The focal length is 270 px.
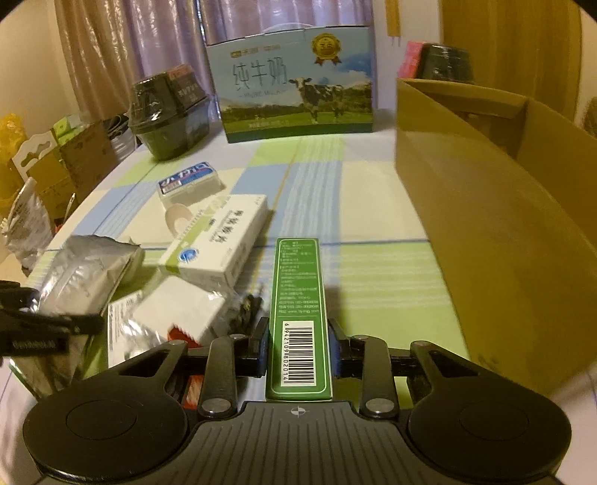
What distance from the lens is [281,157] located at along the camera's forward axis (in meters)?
0.424

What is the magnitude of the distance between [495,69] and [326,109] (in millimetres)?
482

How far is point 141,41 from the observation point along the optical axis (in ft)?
3.261

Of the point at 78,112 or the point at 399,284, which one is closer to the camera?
the point at 399,284

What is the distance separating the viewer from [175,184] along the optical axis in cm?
34.3

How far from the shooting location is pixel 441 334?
0.612 feet

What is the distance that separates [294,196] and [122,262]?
8.35 inches

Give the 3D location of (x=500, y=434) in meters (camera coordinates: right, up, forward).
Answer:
(0.043, -0.037, 0.038)

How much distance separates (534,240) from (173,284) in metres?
0.239

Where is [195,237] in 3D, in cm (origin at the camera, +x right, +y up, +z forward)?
(-9.6, 1.9, 25.4)

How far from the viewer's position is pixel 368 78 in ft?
1.270

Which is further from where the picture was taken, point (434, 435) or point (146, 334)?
point (146, 334)

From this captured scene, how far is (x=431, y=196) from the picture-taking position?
233 millimetres

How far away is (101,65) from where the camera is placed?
1.082 m

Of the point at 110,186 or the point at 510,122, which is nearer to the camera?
the point at 510,122

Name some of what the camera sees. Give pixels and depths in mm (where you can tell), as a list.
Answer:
- yellow door (522, 49)
- open cardboard box (496, 208): 125 mm

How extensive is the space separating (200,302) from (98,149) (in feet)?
4.290

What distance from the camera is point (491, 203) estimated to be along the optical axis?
12.9cm
